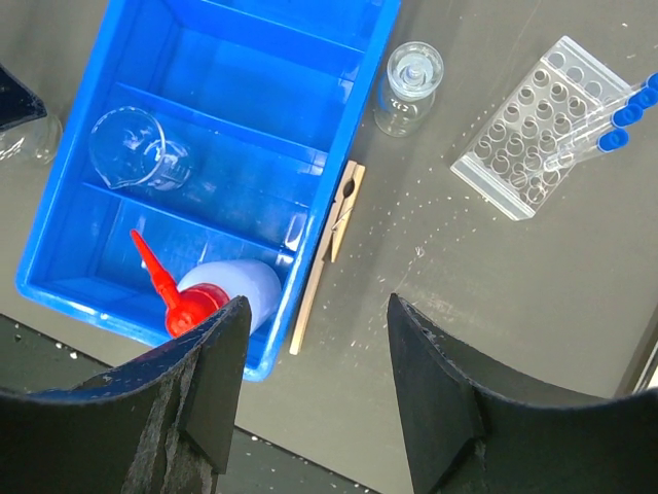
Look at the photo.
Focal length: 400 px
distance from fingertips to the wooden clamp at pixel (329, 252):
21.6 cm
